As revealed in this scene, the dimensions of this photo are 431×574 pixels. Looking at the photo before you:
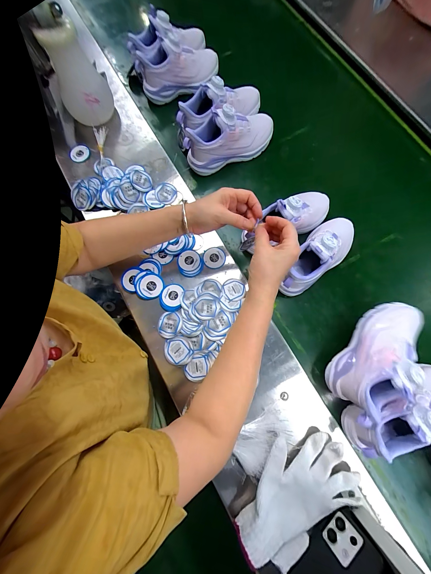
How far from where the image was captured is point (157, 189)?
0.499 meters

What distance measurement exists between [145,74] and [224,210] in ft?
1.495

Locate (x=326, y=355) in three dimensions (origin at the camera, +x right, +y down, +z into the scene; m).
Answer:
(0.222, 0.136, 0.456)

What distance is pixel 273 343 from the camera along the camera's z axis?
0.435 meters

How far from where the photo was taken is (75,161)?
524mm

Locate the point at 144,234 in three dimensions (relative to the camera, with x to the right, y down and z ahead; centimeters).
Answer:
(-11.8, -8.8, 38.1)

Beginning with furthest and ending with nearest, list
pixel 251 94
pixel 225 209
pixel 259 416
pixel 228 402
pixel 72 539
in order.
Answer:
pixel 251 94 > pixel 259 416 > pixel 225 209 > pixel 228 402 > pixel 72 539

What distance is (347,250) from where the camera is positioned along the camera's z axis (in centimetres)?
47.5

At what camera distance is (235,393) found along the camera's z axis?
0.981 ft

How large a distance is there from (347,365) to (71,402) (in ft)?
1.355

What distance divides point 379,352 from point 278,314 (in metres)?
0.178

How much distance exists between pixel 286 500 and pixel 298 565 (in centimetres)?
9.8

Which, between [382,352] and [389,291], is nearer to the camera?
[382,352]

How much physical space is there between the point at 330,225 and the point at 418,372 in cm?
29.5

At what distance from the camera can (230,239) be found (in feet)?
1.684

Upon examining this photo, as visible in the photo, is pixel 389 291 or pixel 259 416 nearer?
pixel 259 416

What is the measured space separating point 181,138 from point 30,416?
1.923 ft

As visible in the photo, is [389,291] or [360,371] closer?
[360,371]

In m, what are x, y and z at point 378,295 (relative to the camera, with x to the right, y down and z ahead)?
(0.342, 0.018, 0.478)

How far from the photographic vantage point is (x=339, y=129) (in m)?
0.658

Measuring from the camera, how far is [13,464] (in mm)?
154

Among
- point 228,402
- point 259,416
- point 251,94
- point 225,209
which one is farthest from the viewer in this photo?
point 251,94

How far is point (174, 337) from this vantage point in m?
0.431
